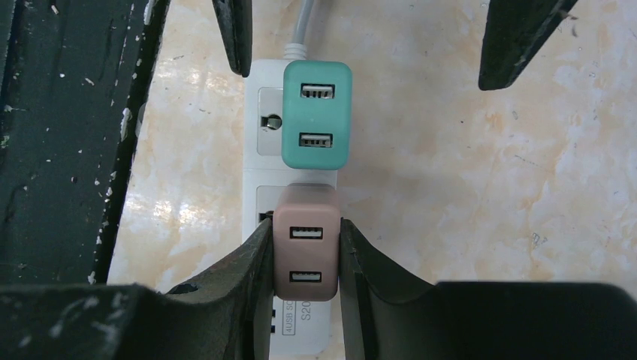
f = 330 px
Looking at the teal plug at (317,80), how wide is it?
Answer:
0.025 m
